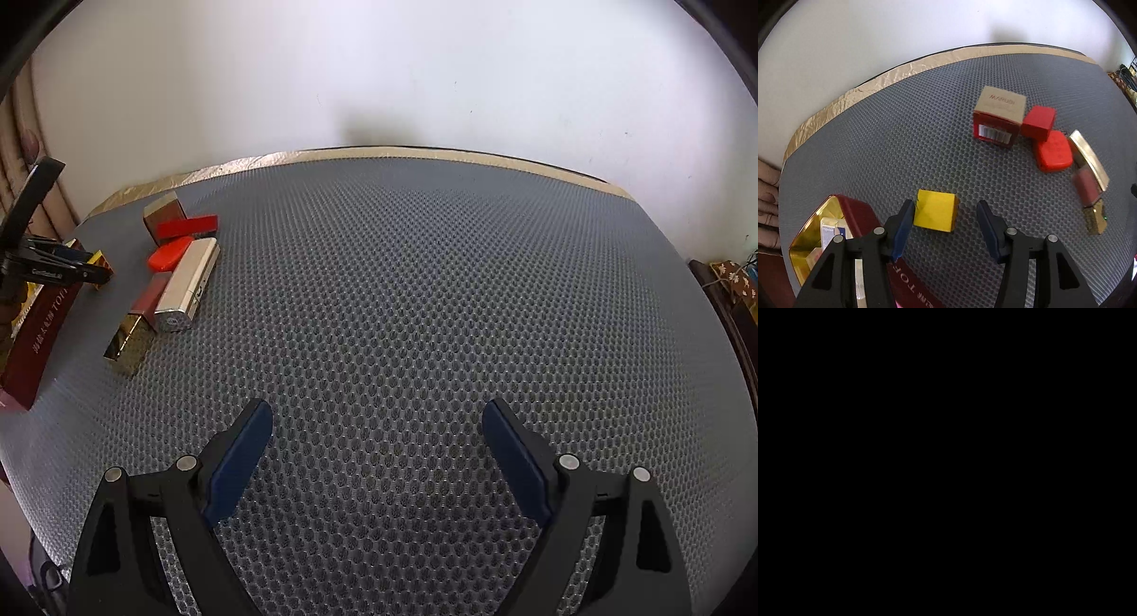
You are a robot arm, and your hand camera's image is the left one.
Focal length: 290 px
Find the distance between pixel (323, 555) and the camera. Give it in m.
0.110 meters
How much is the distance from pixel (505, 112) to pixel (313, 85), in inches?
12.0 inches
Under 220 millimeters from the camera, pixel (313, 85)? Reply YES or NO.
NO
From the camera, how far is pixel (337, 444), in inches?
5.8 inches
